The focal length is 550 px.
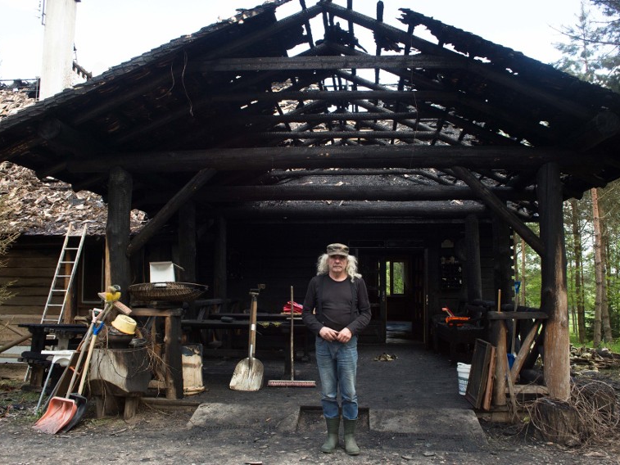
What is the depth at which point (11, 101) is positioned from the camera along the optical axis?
16346mm

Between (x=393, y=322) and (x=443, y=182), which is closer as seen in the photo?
(x=443, y=182)

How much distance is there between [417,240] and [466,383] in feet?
19.3

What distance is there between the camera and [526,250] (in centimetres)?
2576

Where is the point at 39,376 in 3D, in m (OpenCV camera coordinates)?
(-3.65, 1.94, 7.43)

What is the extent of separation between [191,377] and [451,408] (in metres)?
3.09

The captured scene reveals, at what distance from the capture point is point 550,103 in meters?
5.78

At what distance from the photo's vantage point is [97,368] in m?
5.67

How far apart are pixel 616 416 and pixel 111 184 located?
6.26 meters

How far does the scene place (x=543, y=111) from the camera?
623cm

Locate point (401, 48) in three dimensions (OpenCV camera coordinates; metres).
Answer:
(1.08, -2.17, 6.42)

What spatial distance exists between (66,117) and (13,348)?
7753 mm

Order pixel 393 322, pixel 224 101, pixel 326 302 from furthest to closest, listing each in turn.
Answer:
pixel 393 322 → pixel 224 101 → pixel 326 302

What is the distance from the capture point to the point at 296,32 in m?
6.59

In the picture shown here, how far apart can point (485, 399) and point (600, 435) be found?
1.11 meters

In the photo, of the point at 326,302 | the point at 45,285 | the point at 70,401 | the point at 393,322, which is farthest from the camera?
the point at 393,322

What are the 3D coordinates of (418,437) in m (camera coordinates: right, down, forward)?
(1.04, 1.97, 5.23)

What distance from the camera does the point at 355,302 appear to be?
4787 millimetres

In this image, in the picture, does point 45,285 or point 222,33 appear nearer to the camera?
point 222,33

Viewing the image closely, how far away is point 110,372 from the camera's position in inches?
224

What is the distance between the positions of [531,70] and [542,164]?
135 cm

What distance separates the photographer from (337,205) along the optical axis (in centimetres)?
1083
